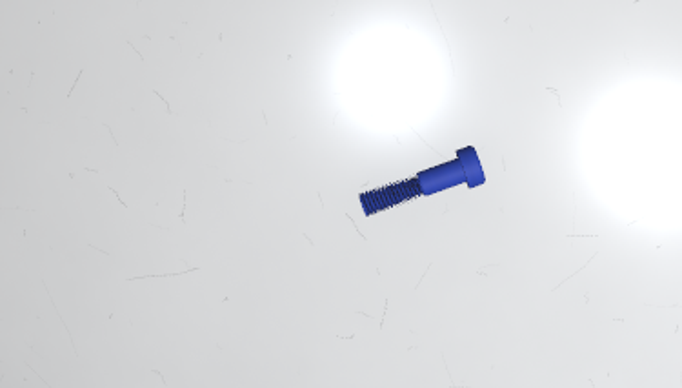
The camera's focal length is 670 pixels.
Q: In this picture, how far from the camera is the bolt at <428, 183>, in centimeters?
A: ~29.8 cm
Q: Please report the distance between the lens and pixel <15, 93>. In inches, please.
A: ~12.4 in
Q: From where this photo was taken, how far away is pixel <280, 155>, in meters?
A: ~0.314 m
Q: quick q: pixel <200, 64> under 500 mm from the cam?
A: Yes
